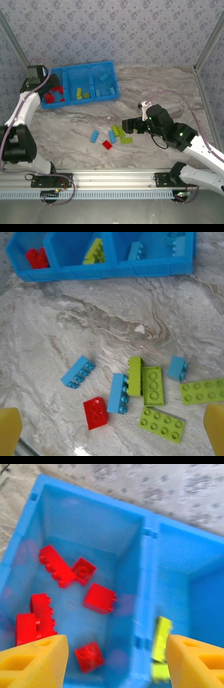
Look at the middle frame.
Judging by eye, the table at (186, 310) is 346mm from the camera.
The depth of the surface at (34, 249) exceeds that of the surface at (149, 246) by 78mm.
Seen from the camera, the surface at (131, 374) lies at a depth of 307mm.
